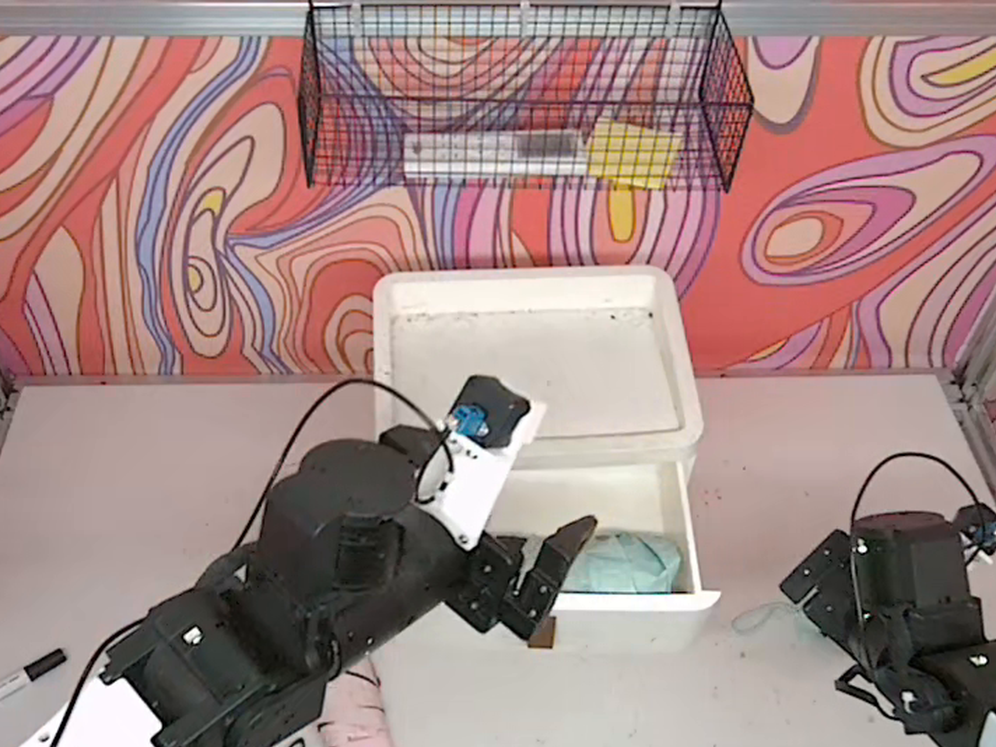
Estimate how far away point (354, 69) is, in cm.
98.1
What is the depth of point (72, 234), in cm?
111.5
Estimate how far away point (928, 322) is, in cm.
121.8
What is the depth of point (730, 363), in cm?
126.1
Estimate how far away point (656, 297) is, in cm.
93.0
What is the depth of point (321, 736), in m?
0.922
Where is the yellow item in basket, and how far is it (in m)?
(630, 153), 0.924 m
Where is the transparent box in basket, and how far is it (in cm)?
(525, 153), 83.8 cm
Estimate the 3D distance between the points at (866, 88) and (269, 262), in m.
0.640
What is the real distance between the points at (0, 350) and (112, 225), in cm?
23.8
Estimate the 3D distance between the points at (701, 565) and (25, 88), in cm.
77.0
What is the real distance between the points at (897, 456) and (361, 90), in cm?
61.0
